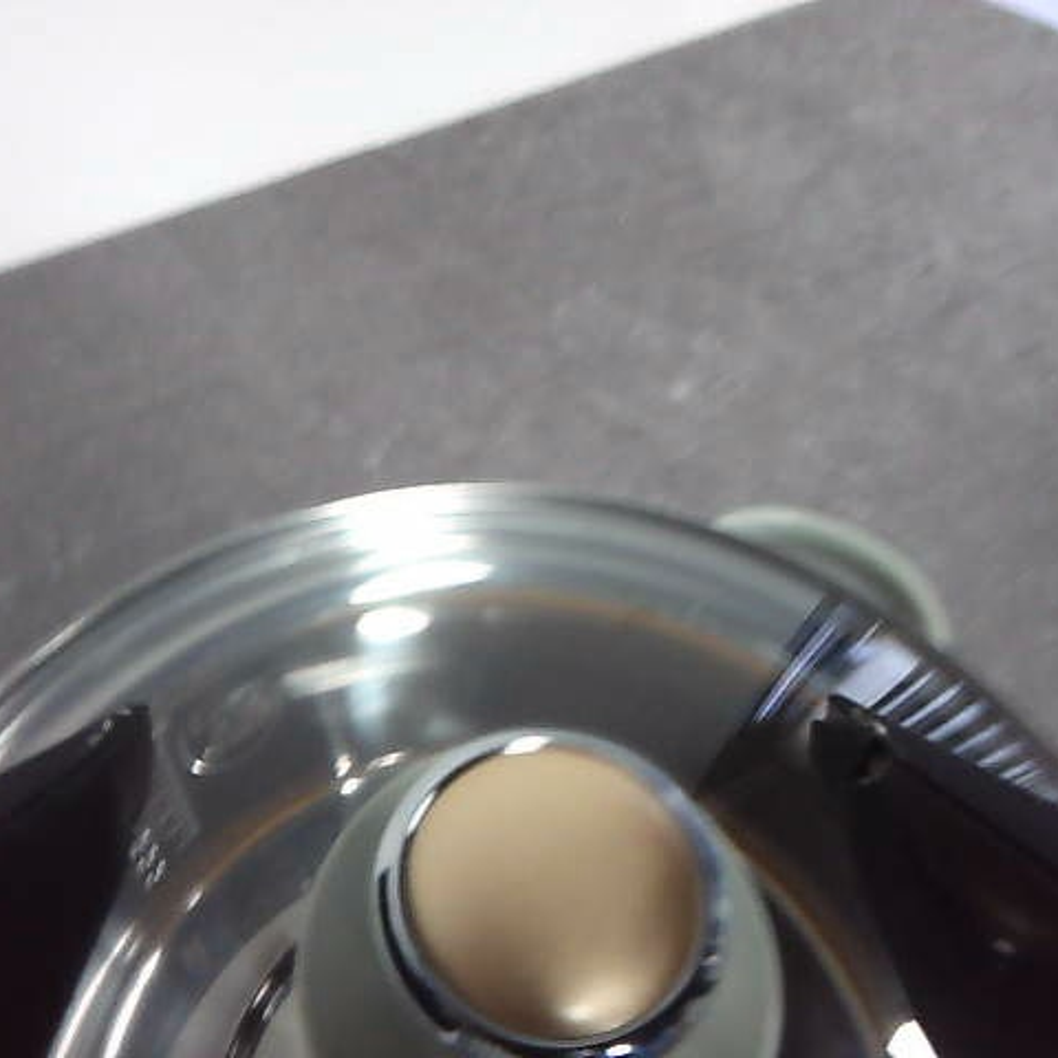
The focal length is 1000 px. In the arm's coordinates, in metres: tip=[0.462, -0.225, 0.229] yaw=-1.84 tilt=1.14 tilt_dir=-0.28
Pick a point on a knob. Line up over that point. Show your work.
Knob: at (556, 893)
Going straight down, the gripper lands at: (485, 786)
Error right in the picture ≈ 0.010 m
Error up in the picture ≈ -0.016 m
Picture right, in the arm's axes = (cos(yaw), sin(yaw)) = (cos(-1.84), sin(-1.84)) = (-0.266, -0.964)
Picture up, in the arm's axes = (-sin(yaw), cos(yaw)) = (0.964, -0.266)
Move = error right × picture right + error up × picture up = 0.010 × (-0.266, -0.964) + (-0.016) × (0.964, -0.266) = (-0.018, -0.005) m
Goal = tip + move = (0.462, -0.225) + (-0.018, -0.005) = (0.444, -0.230) m
Distance to move = √((-0.018)² + (-0.005)²) = 0.019 m
Already lined up (within 0.02 m)? 0.019 < 0.02, so yes
